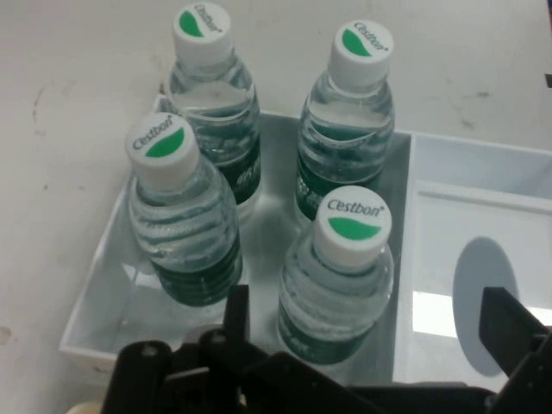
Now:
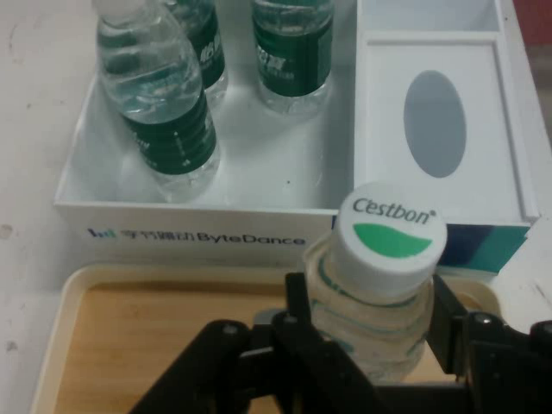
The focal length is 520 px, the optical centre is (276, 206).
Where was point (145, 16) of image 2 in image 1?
[191, 184]
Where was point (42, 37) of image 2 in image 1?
[70, 108]
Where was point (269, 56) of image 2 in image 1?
[310, 191]
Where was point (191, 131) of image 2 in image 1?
[218, 275]
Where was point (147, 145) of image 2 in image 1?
[170, 283]
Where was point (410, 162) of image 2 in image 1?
[455, 349]
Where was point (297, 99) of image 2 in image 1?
hidden
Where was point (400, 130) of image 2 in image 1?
[447, 307]
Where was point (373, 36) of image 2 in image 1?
[425, 188]
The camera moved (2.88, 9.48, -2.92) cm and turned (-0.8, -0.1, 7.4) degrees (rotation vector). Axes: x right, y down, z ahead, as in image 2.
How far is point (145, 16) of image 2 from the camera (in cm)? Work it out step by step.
Match in image 1: (191, 184)
Lens distortion: small
Without the rotation = (191, 184) rotated by (0.8, 0.1, -7.4) degrees = (189, 188)
Disparity in y = 188 - 16 = 172 px
Pixels from centre = 188 - 206 = -18 px
Depth = (focal length * move down - pixels from centre * move ahead) / disparity = (520 * 9.48 - (-18) * (-2.92)) / 172 = (4929.6 - 52.56) / 172 = 4877.04 / 172 = 28.4 cm
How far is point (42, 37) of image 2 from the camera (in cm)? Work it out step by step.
Match in image 1: (70, 108)
Lens distortion: small
Without the rotation = (70, 108) rotated by (0.8, 0.1, -7.4) degrees = (59, 128)
Disparity in y = 128 - 37 = 91 px
Pixels from centre = 128 - 206 = -78 px
Depth = (focal length * move down - pixels from centre * move ahead) / disparity = (520 * 9.48 - (-78) * (-2.92)) / 91 = (4929.6 - 227.76) / 91 = 4701.84 / 91 = 51.7 cm
